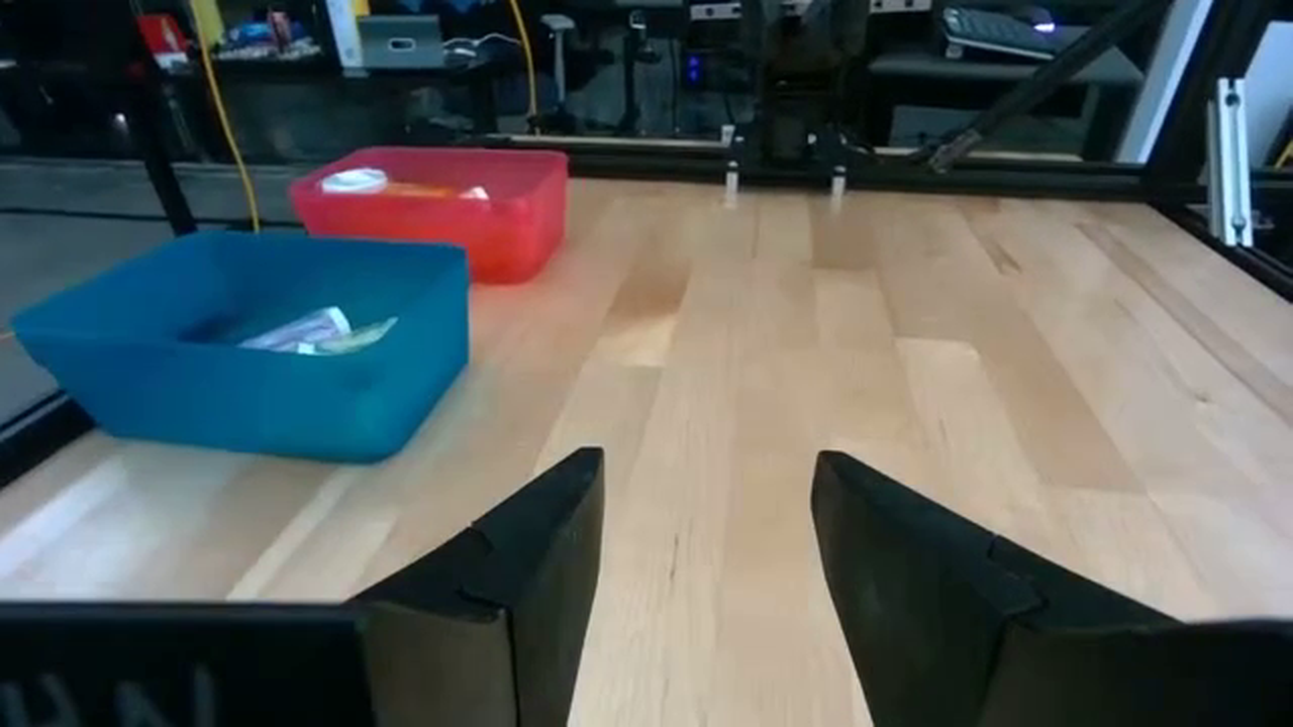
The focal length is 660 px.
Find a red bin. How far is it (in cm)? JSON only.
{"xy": [415, 209], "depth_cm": 46.1}
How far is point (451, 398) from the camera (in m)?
0.366
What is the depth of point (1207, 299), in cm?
45.8
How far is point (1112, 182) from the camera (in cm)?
63.5
